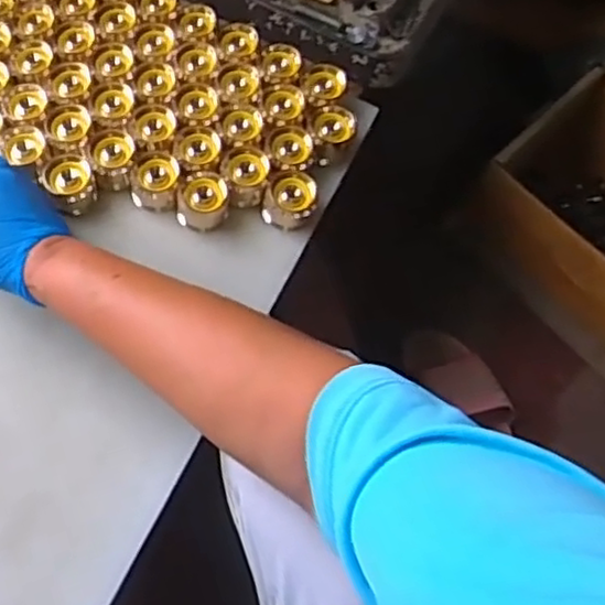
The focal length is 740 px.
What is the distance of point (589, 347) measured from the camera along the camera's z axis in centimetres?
102.1

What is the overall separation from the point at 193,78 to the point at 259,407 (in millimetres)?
325

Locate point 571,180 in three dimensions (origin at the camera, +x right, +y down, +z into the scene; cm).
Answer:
(36.8, -18.0, 110.2)

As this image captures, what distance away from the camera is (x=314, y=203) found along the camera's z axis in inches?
23.47

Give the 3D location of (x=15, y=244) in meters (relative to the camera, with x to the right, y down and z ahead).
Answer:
(-0.198, -0.040, 0.482)

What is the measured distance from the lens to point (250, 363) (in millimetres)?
418

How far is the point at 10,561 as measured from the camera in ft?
1.62

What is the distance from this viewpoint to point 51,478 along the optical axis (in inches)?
20.10

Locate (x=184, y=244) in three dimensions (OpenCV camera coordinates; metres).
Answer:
(-0.100, -0.050, 0.604)

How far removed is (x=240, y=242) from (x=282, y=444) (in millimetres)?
232

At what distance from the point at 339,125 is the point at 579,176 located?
64.2cm

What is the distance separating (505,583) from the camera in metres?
0.29

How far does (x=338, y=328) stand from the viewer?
39.85 inches

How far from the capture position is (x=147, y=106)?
58.9 cm

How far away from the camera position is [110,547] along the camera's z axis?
0.50 meters
